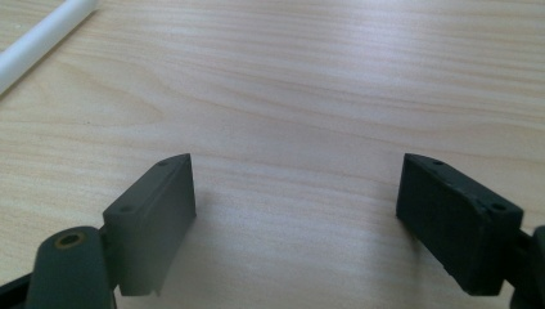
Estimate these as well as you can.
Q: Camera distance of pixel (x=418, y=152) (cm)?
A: roughly 11.7 cm
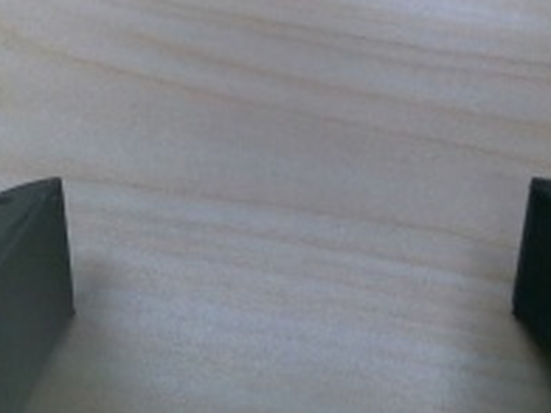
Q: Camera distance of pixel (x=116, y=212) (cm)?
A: roughly 11.2 cm
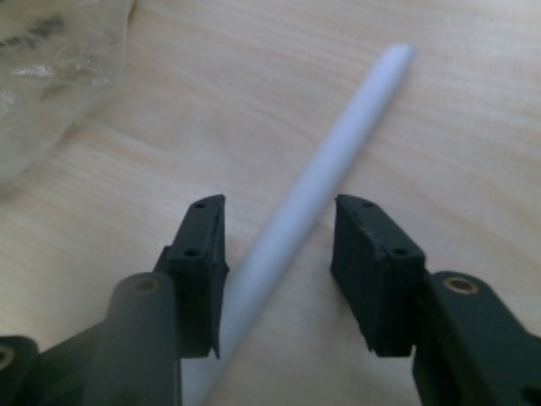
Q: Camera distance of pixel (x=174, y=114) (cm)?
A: roughly 13.9 cm
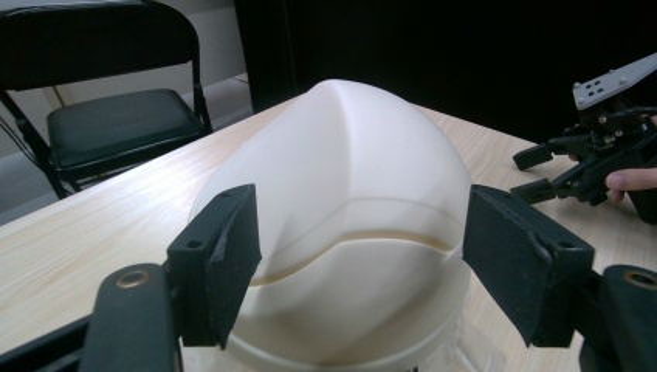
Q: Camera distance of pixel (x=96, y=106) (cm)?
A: roughly 107.4 cm
